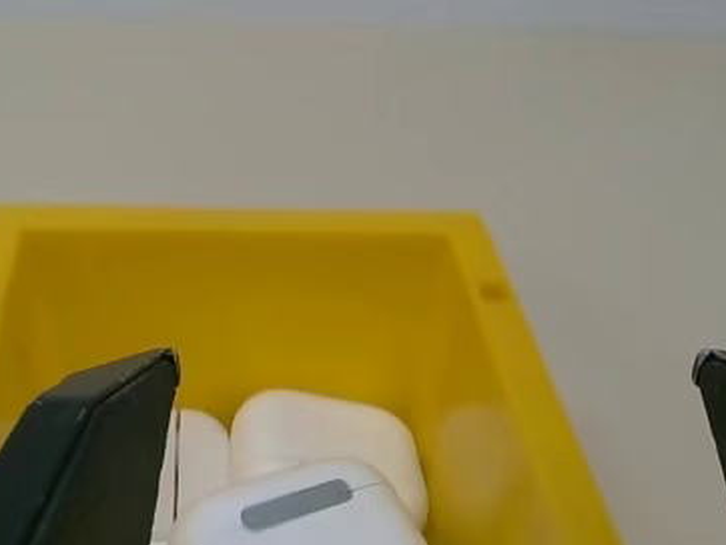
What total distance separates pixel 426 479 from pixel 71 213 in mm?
107

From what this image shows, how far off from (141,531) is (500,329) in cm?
10.2

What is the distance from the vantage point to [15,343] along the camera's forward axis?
16.1cm

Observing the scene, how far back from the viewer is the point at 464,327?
0.178 m

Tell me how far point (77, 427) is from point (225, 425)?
14.2cm

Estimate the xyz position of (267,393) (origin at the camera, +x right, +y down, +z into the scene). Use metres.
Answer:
(-0.024, 0.031, 0.198)

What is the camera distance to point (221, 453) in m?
0.184

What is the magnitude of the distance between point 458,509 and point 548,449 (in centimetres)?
3.9

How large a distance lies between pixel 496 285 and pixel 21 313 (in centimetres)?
10.4

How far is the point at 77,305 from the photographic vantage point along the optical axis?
18.7 cm

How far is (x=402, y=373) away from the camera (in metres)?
0.210

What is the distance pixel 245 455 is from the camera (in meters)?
0.180

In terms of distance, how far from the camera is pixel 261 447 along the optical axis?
0.182 m

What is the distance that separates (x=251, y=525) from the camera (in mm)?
152

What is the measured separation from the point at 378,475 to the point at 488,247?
0.061 meters

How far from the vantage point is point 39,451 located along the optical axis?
0.067 meters

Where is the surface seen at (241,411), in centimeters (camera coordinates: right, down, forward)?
(-3.0, 3.5, 19.3)

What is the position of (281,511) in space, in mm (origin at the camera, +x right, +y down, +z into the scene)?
(-16, 49, 156)
